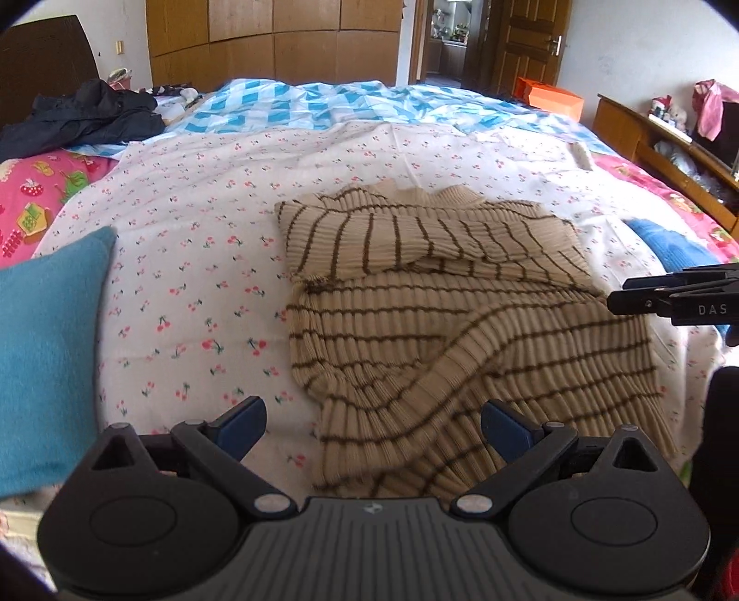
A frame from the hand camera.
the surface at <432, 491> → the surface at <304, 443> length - 87 mm.
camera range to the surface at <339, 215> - 354 mm.
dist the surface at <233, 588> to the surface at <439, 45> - 5712 mm.
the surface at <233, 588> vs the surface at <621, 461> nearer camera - The surface at <233, 588>.
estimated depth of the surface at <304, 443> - 211 mm.
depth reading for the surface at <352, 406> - 205 mm.
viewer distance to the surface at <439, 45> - 3847 mm.
